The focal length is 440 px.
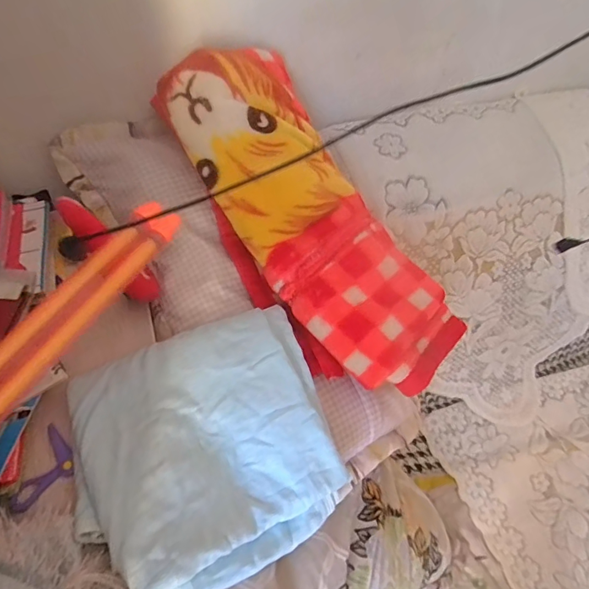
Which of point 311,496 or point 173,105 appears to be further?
point 173,105

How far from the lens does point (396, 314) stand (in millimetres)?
607

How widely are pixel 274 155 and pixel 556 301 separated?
772 millimetres

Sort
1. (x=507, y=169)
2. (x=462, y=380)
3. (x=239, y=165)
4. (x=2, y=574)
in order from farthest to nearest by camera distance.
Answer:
(x=462, y=380), (x=507, y=169), (x=239, y=165), (x=2, y=574)

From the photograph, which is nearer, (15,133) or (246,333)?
(246,333)

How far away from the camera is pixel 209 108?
0.623 metres

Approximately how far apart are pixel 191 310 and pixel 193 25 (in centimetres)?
48.1

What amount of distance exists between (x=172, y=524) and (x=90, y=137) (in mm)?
613

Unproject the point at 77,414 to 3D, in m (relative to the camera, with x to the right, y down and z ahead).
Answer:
(-0.265, 0.146, 0.532)

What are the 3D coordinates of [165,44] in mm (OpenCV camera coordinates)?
(-220, -426, 741)

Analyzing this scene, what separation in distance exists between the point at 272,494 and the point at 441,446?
581 millimetres

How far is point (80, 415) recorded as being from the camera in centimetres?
53.0

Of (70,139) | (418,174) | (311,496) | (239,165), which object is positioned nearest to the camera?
(311,496)

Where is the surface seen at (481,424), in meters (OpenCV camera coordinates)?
(0.434, 0.302, 1.010)

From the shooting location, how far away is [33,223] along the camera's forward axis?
2.480 ft

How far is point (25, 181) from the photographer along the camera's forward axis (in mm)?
821

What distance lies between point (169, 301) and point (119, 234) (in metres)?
0.166

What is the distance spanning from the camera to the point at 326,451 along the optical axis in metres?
0.547

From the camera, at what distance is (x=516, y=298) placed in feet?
3.138

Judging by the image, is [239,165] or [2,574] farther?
[239,165]

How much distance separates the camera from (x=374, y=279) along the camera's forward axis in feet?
2.018

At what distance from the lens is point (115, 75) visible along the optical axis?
76.9 centimetres

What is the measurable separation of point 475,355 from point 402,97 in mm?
605
